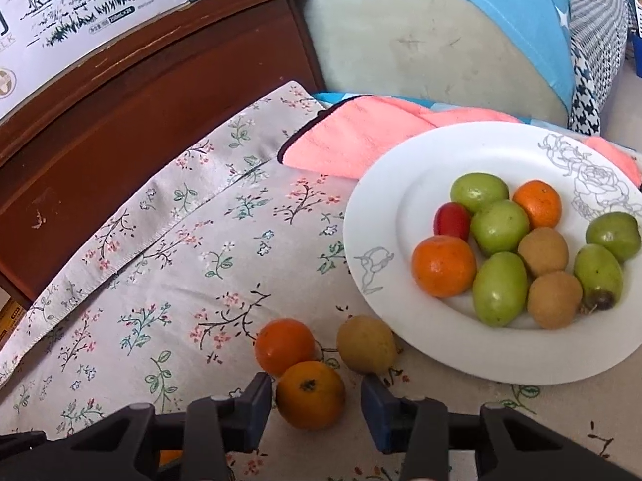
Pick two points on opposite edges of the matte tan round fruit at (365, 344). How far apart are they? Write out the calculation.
Actual size ~ 3.0 cm
Edges: (336, 340), (400, 349)
Size in pixels = sqrt((400 - 336)**2 + (349 - 340)**2) = 65 px
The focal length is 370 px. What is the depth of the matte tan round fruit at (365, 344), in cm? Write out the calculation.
Distance = focal length * actual size / size in pixels = 370 * 3.0 / 65 = 17.1 cm
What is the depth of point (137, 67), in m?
0.265
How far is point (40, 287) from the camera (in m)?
0.288
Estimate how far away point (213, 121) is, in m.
0.352
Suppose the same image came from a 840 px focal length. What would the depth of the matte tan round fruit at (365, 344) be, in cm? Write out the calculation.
Distance = focal length * actual size / size in pixels = 840 * 3.0 / 65 = 38.8 cm
